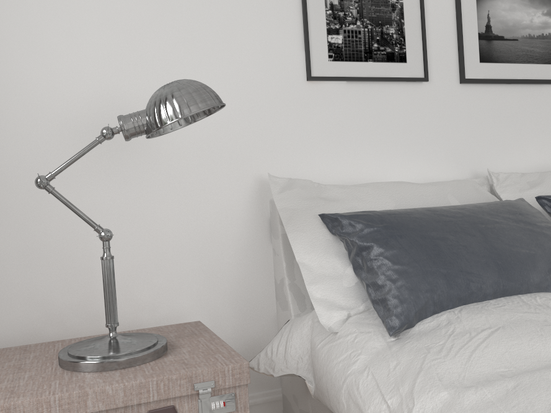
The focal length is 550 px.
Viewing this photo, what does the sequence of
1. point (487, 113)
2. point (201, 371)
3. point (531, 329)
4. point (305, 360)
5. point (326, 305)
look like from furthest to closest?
point (487, 113) → point (305, 360) → point (326, 305) → point (531, 329) → point (201, 371)

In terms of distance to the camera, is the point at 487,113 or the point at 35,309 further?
the point at 487,113

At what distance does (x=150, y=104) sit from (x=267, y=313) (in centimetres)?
98

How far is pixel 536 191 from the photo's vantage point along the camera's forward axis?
219 centimetres

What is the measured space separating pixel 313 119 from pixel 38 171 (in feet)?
3.30

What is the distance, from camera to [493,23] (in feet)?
7.92

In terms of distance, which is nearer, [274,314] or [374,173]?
[274,314]

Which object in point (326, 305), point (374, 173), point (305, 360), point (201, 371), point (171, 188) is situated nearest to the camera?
point (201, 371)

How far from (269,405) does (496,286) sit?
37.6 inches

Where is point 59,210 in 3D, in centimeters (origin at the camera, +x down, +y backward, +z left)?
(1, -179, 71)

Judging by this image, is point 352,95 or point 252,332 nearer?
point 252,332

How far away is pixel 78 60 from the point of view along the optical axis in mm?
1815

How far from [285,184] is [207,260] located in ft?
1.28

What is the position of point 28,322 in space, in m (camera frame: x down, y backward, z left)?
(0.38, -1.75, 0.80)

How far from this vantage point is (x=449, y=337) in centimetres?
135

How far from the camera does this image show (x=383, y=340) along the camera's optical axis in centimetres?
145

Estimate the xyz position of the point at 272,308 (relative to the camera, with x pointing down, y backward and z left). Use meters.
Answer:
(0.38, -2.05, 0.01)

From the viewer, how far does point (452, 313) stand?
4.82 ft

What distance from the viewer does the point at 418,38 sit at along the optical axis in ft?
7.48

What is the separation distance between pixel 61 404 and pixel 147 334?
36 centimetres

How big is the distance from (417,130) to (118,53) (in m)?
1.22

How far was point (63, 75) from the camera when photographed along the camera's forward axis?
1.80 m

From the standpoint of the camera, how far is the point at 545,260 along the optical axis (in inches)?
64.7
